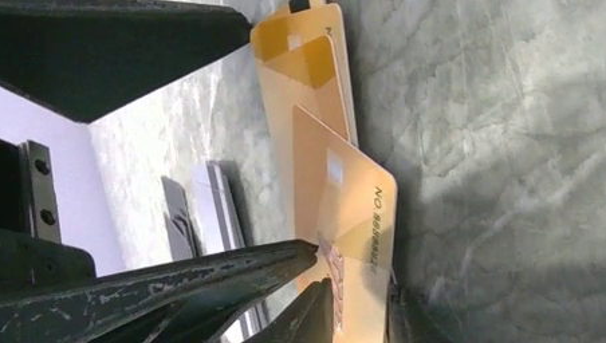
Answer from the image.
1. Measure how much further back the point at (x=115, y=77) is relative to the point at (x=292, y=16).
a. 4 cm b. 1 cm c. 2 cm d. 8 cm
a
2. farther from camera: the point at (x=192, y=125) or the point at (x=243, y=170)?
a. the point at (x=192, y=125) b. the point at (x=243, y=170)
a
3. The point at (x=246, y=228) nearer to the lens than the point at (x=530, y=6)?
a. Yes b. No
b
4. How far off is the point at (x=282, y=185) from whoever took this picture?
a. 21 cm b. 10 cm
a
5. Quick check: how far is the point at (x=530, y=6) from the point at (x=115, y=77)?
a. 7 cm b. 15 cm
b
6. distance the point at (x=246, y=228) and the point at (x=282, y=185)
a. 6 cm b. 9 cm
a
